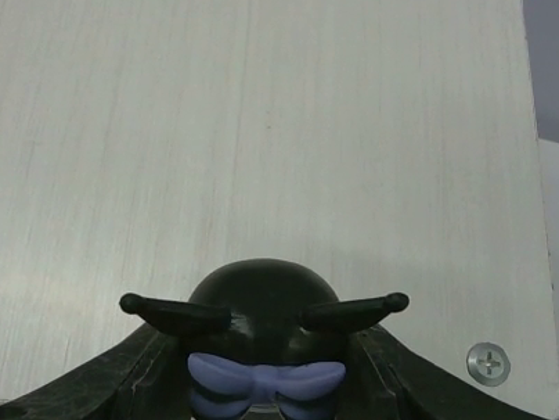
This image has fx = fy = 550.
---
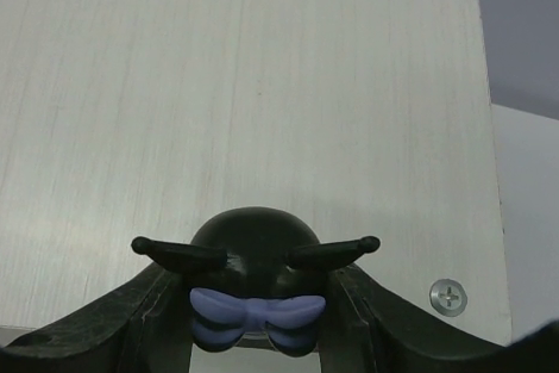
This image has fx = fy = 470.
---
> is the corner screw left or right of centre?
right
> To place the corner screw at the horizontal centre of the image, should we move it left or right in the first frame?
left
